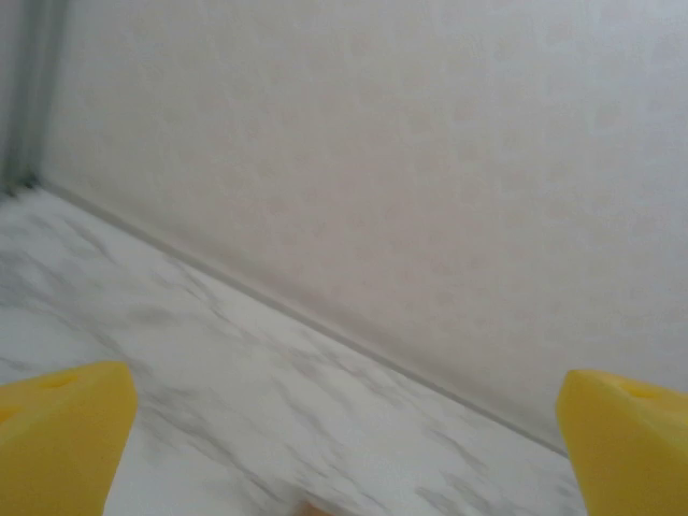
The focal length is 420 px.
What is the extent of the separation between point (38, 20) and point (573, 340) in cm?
75.4

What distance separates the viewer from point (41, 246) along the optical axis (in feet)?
1.50

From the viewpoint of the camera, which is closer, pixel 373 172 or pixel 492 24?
pixel 492 24

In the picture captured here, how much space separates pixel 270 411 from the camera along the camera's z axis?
17.39 inches

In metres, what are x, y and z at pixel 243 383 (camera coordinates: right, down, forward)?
(-0.107, 0.137, 0.452)

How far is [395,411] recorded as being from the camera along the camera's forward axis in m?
0.54

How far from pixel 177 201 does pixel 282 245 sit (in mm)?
149

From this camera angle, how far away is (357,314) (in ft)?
1.99

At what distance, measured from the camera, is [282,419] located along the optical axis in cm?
44.1

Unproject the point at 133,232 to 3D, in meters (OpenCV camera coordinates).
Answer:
(-0.275, -0.031, 0.552)

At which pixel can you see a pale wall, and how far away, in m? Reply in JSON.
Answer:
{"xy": [430, 161], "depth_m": 0.483}

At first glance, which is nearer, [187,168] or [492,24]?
[492,24]

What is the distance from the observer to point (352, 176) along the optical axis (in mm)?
505

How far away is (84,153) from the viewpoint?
539 millimetres

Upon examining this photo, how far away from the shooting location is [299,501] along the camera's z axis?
382 mm

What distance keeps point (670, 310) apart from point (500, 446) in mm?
285

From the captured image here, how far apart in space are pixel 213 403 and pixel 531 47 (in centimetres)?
47.4

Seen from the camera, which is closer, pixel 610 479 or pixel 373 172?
pixel 610 479
